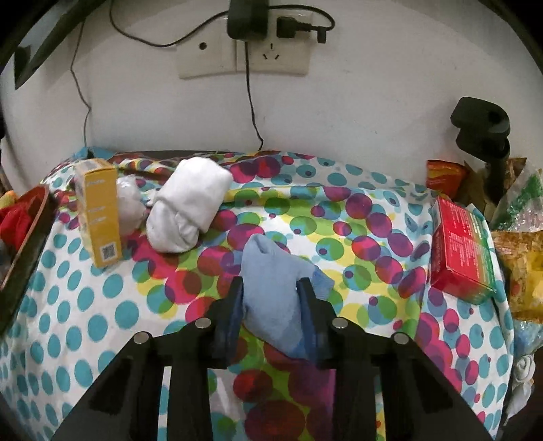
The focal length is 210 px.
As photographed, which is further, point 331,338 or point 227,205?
point 227,205

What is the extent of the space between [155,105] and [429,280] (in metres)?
0.42

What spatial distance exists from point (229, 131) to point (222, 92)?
5.9cm

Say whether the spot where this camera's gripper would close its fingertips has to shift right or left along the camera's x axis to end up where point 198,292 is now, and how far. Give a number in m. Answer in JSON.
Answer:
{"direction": "left", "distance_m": 0.055}

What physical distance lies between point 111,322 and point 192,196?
12.4cm

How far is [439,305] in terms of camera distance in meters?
0.13

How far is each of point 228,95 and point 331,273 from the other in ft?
0.81

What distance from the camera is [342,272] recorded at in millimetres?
158

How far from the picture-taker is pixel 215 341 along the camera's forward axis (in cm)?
7.1

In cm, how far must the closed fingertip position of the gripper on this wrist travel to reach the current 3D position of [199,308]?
5.6

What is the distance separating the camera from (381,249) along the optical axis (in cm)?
17.3

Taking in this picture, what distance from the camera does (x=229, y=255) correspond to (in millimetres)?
168

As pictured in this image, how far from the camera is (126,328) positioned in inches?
4.65

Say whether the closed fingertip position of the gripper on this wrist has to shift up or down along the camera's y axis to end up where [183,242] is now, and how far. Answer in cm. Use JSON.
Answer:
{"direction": "up", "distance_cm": 2.7}

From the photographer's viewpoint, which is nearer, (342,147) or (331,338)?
(331,338)

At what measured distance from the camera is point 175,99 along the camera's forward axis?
240 mm

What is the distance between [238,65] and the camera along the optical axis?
0.19m

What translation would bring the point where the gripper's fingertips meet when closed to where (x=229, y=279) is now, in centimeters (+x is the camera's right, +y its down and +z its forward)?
(-3.2, 0.1, 2.4)

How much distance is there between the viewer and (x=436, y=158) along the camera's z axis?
218mm

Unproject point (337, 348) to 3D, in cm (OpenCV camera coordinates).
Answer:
(2.6, 4.5, 6.8)

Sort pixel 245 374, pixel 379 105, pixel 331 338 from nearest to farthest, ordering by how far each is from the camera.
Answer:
pixel 331 338
pixel 245 374
pixel 379 105

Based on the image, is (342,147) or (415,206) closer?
(415,206)

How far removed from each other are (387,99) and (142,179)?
328 millimetres

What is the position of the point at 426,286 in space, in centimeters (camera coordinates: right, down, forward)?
(13.9, 5.0, 14.5)

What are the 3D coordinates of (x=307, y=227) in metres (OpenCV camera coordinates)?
(0.034, -0.003, 0.190)

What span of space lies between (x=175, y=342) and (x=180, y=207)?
103 mm

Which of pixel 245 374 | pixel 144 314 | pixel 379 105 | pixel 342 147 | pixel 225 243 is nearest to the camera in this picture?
pixel 245 374
